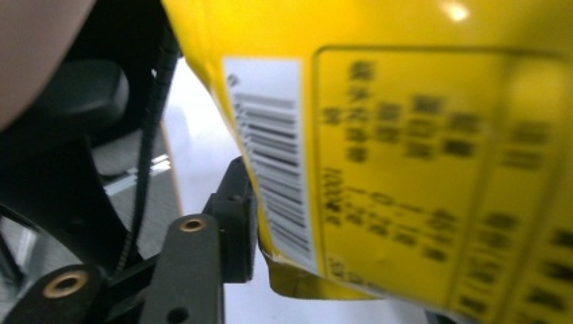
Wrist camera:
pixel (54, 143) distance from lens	8 inches.
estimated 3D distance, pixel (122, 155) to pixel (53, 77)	49 inches.
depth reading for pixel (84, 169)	10 inches.
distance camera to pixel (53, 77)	9 inches.
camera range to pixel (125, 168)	50 inches.
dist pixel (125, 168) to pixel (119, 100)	47 inches.
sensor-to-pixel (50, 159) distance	9 inches.
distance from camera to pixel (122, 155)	53 inches.
